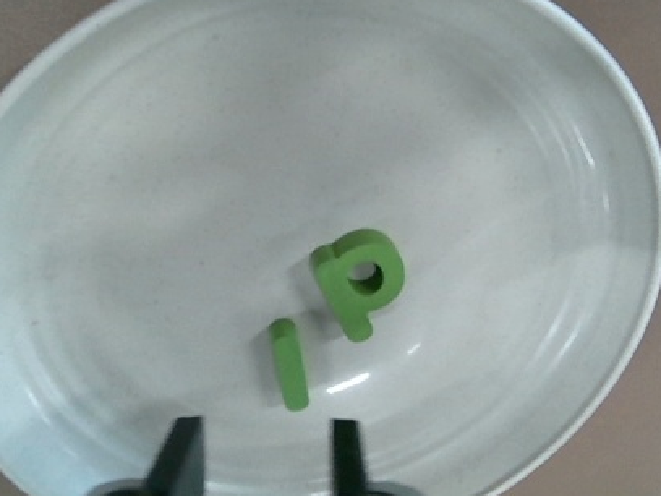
<question>How far is point (251, 198) from where the picture was taken? Roughly is fine.</question>
<answer>171 millimetres</answer>
<question>distance camera point (216, 303)
Roughly is fine.</question>
<answer>187 millimetres</answer>
<question>In the actual world, point (190, 206) is how far from point (72, 461)? Roughly is fine.</question>
<answer>89 millimetres</answer>
<question>Find the distance between point (627, 294) and point (251, 198). Roughly is fine.</question>
<answer>115 millimetres</answer>
<question>How far is point (72, 461) from where the picture was taken? Roughly is fine.</question>
<answer>189 millimetres</answer>
<question>How far from the camera would you say point (190, 206) is? Roughly is fine.</question>
<answer>169 millimetres</answer>
<question>Depth of point (342, 243) from the viewer? Roughly is fine.</question>
<answer>181 millimetres</answer>
<question>Which is farther away in this picture, point (277, 15) or point (627, 294)?</question>
<answer>Point (627, 294)</answer>
